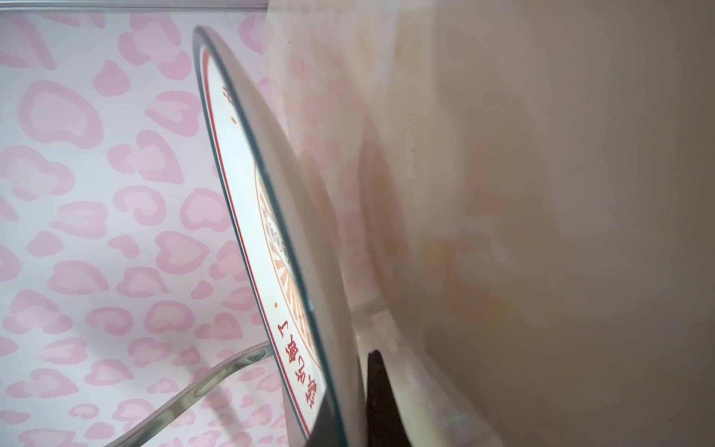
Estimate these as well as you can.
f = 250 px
- The spot at 66,73 and the spot at 111,393: how much farther off is the second one?
- 6.5 in
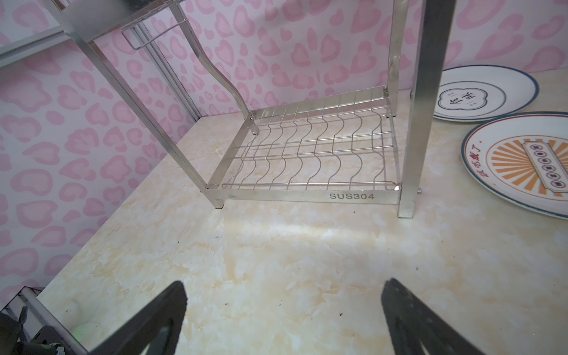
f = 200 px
- The spot at 433,168 and the spot at 121,251: how much farther off is the second one?
- 5.1 in
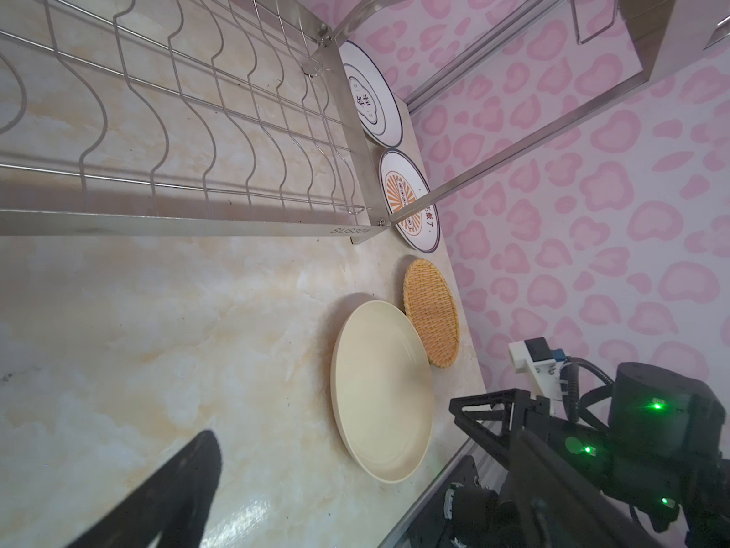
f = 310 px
- The spot at 267,458 and the spot at 405,336: how much farther off is the second one?
- 7.5 in
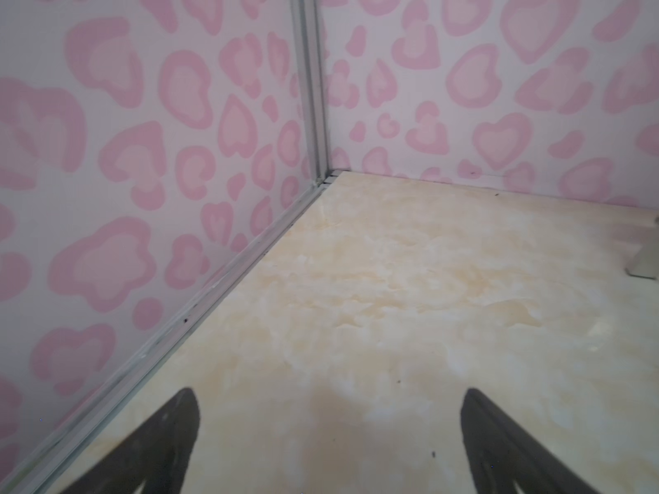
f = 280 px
- The spot at 455,471 and the spot at 487,211: how much farther off is the second one?
- 8.0 in
